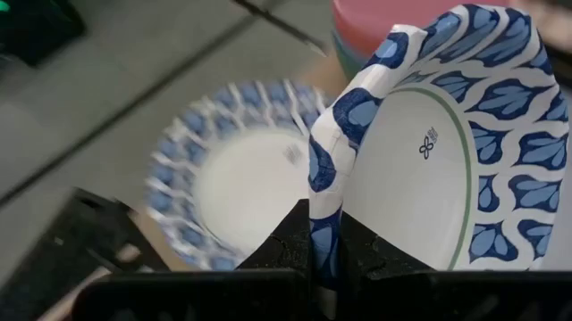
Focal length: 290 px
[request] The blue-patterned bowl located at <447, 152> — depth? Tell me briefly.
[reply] Its depth is about 15.3 centimetres.
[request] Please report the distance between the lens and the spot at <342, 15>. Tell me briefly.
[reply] The spot at <342, 15> sits about 24.1 centimetres away.
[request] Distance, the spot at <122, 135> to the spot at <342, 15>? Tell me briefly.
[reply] Approximately 164.9 centimetres.
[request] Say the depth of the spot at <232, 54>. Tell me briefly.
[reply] It's about 178.1 centimetres away.
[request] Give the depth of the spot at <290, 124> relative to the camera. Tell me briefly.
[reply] It's about 28.7 centimetres away.
